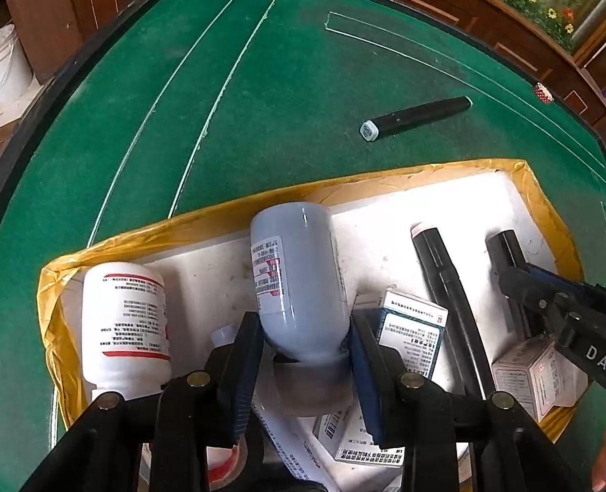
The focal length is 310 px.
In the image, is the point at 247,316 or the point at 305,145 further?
the point at 305,145

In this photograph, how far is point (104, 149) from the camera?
16.7cm

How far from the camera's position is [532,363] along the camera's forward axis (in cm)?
13.4

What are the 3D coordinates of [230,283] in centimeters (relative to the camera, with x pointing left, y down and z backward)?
(3.3, 1.7, -13.8)

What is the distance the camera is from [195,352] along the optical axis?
0.418 feet

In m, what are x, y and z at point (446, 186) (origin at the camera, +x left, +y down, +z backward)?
(-0.086, -0.036, -0.168)

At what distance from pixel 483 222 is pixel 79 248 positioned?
9.99 inches

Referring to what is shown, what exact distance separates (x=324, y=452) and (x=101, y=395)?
0.11 m

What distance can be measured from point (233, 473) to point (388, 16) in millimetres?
467

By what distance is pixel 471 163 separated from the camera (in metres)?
0.15

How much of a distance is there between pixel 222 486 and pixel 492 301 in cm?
18.9

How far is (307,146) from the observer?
198mm

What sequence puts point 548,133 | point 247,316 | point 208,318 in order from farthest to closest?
point 548,133 > point 208,318 > point 247,316

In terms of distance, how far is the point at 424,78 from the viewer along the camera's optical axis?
0.26 m

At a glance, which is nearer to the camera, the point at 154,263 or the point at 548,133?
the point at 154,263

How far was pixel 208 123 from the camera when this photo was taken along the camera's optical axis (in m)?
0.19

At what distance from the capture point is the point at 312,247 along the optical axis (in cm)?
10.5
